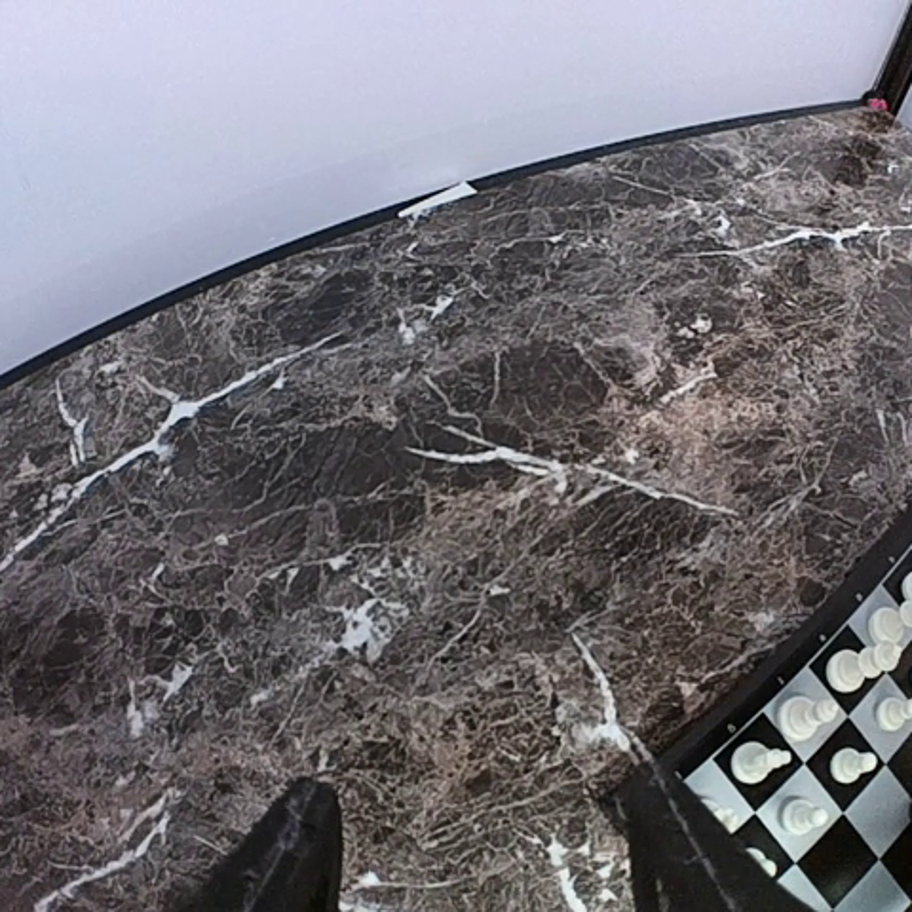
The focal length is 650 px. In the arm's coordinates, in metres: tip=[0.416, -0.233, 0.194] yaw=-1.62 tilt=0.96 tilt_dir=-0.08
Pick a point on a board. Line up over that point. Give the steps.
Board: pixel (873, 863)
Where the gripper would land: (466, 810)
Gap right in the picture ≈ 0.178 m
Gap up in the picture ≈ -0.046 m
Picture right, in the arm's axes = (cos(yaw), sin(yaw)) = (cos(-1.62), sin(-1.62)) = (-0.049, -0.999)
Picture up, in the arm's axes = (-sin(yaw), cos(yaw)) = (0.999, -0.049)
Move = gap right × picture right + gap up × picture up = 0.178 × (-0.049, -0.999) + (-0.046) × (0.999, -0.049) = (-0.055, -0.176) m
Target = tip + move = (0.416, -0.233) + (-0.055, -0.176) = (0.361, -0.409) m
Length of the move = √((-0.055)² + (-0.176)²) = 0.184 m
Already lined up (within 0.02 m)? 0.184 ≥ 0.02, so no
